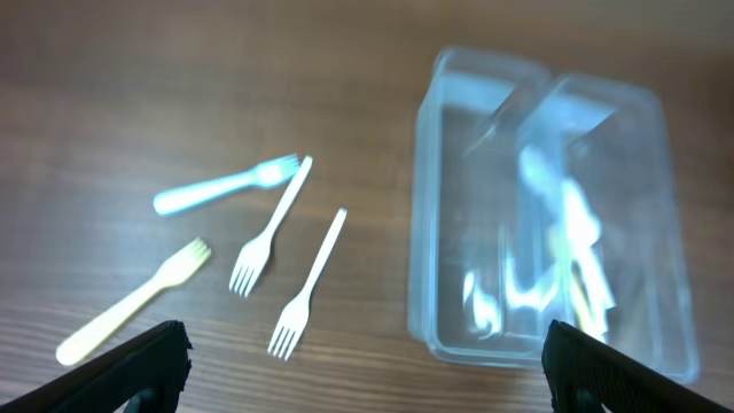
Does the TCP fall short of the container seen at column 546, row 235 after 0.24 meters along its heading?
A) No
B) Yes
B)
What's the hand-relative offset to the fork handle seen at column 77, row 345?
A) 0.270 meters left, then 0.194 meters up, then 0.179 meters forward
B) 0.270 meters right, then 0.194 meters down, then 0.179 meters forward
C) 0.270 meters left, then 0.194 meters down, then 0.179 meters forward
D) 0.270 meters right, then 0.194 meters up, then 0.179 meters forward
C)
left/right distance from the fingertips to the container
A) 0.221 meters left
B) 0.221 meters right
B)
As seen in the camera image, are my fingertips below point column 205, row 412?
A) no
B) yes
A)
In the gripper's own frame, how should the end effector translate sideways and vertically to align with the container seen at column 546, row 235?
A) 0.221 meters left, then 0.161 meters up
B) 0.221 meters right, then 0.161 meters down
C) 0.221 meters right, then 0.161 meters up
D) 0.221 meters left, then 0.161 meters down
B)
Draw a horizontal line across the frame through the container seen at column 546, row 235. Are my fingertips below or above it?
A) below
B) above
A)
